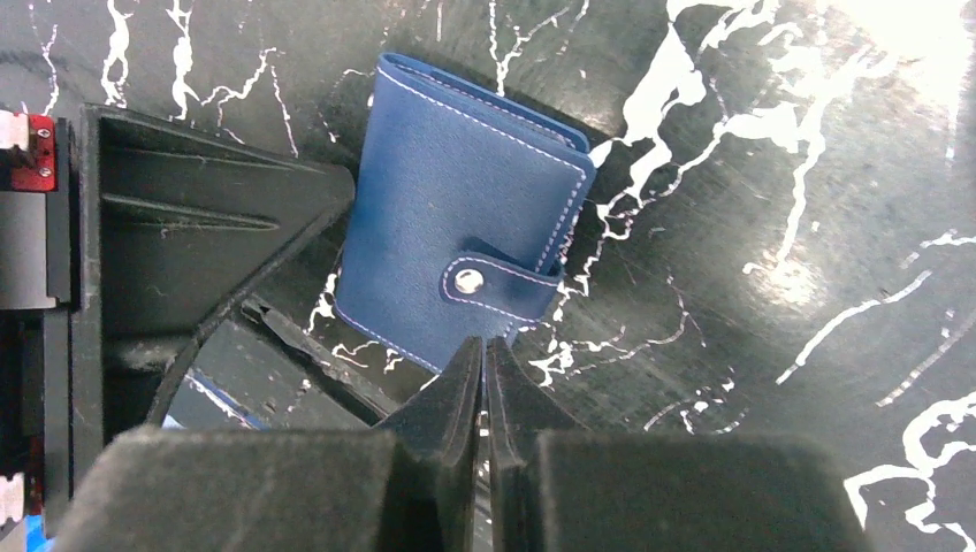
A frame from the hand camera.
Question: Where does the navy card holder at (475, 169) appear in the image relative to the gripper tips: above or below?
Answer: above

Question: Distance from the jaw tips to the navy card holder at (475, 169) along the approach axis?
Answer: 1.7 inches

